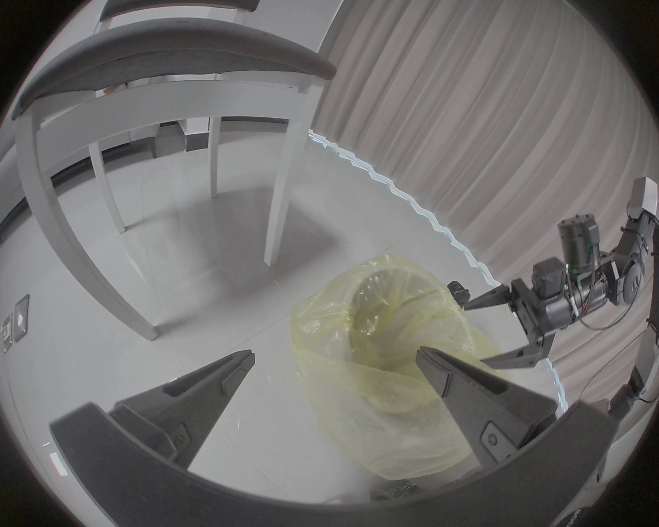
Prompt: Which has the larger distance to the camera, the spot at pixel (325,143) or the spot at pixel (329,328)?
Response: spot at pixel (325,143)

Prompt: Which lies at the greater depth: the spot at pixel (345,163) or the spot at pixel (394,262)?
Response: spot at pixel (345,163)

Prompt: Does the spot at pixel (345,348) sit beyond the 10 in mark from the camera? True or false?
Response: False.

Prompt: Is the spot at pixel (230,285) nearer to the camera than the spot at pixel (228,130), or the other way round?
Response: spot at pixel (230,285)

